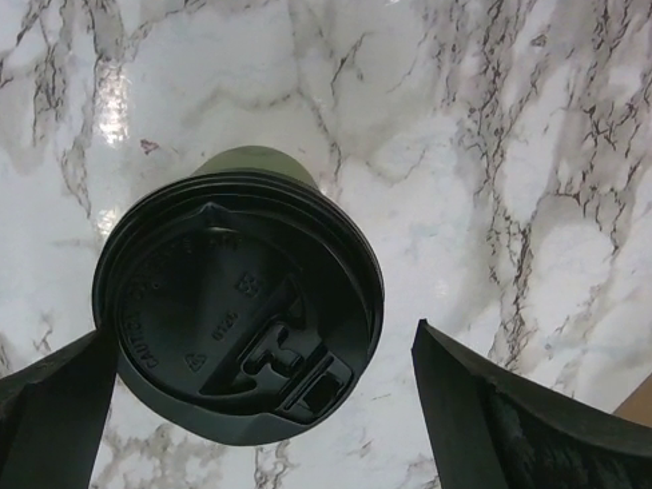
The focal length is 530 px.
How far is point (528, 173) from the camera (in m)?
0.257
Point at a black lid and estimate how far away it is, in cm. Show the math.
Position in the image: (237, 285)
Edge pixels: (108, 238), (365, 367)
Size in pixels = √((365 - 108)² + (367 - 238)²) = 288 px
Real size ≈ 8.4 cm
Depth = focal length · real size / size in pixels = 530 · 8.4 / 288 = 15.5 cm
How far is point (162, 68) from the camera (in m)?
0.234
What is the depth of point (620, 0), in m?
0.226
